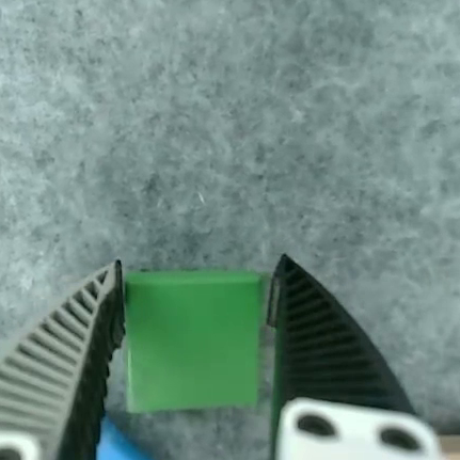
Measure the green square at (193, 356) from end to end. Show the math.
True size: about 3.6 cm
Edge pixels: (193, 271), (193, 408)
Size in the image = 408 - 271 = 137 px
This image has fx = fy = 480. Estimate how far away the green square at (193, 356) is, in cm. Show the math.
Depth = focal length * true size / size in the image = 480 * 3.6 / 137 = 12.6 cm
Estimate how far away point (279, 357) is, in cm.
9.9
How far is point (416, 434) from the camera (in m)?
0.07
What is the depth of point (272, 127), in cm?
13.3
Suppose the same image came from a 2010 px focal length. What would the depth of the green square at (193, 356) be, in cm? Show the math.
Depth = focal length * true size / size in the image = 2010 * 3.6 / 137 = 52.8 cm
